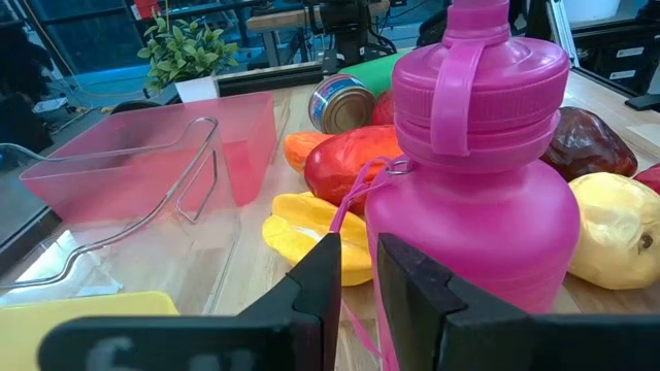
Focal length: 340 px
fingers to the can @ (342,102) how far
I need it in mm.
The can @ (342,102) is 323 millimeters away.
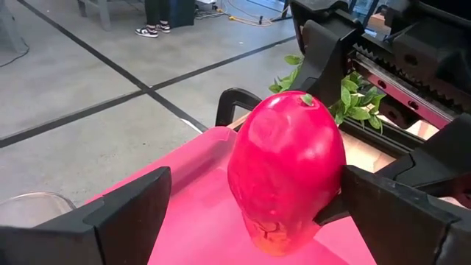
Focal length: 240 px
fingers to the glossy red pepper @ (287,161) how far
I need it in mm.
The glossy red pepper @ (287,161) is 17 millimeters away.
